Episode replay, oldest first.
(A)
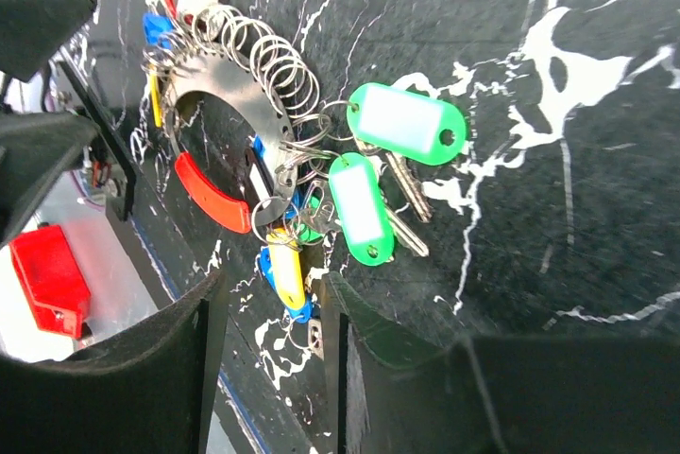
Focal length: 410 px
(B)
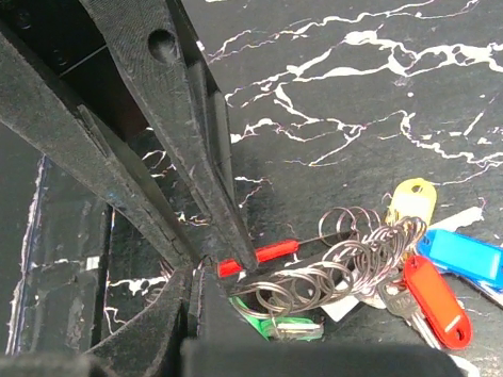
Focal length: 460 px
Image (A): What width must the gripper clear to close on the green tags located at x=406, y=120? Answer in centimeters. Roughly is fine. 2 cm
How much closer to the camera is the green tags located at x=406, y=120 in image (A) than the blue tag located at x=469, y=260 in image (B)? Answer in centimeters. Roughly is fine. 7 cm
